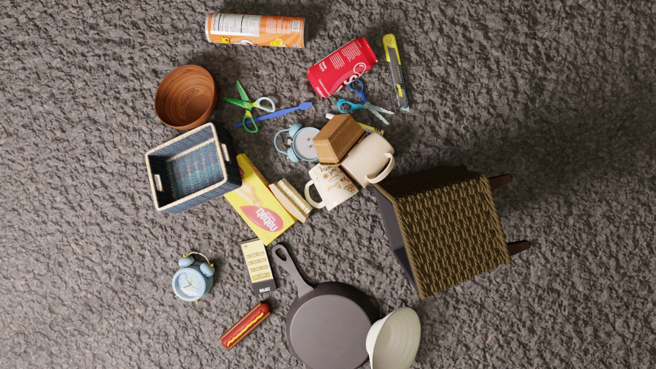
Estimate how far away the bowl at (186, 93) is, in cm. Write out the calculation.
Opposite edges: (187, 64), (187, 129)
Physical size parallel to the image plane ≈ 14.3 cm
Size in the image = 129 − 64 = 65 px
Focal length ≈ 470 px
Depth = focal length × physical size ÷ size in the image = 470 × 14.3 ÷ 65 = 103.4 cm
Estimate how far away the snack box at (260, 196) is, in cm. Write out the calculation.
Opposite edges: (236, 156), (292, 225)
Physical size parallel to the image plane ≈ 20.3 cm
Size in the image = √((292 − 236)² + (225 − 156)²) = 89 px
Depth = focal length × physical size ÷ size in the image = 470 × 20.3 ÷ 89 = 107.2 cm
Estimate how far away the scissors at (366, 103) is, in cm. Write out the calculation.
Opposite edges: (347, 85), (394, 113)
Physical size parallel to the image plane ≈ 12.1 cm
Size in the image = √((394 − 347)² + (113 − 85)²) = 55 px
Depth = focal length × physical size ÷ size in the image = 470 × 12.1 ÷ 55 = 103.4 cm
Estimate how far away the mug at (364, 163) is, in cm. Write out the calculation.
Opposite edges: (353, 178), (389, 142)
Physical size parallel to the image plane ≈ 10.8 cm
Size in the image = √((389 − 353)² + (178 − 142)²) = 51 px
Depth = focal length × physical size ÷ size in the image = 470 × 10.8 ÷ 51 = 99.5 cm
